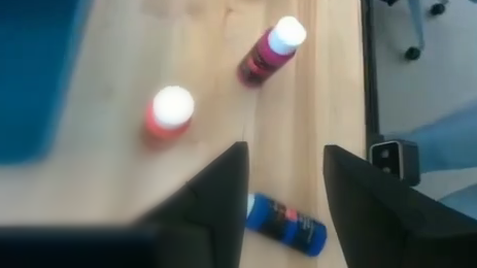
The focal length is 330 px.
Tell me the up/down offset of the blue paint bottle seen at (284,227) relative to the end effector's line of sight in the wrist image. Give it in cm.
13.2 down
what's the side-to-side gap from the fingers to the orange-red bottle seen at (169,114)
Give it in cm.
6.2 left
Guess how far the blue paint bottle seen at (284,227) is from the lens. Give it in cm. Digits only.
26.6
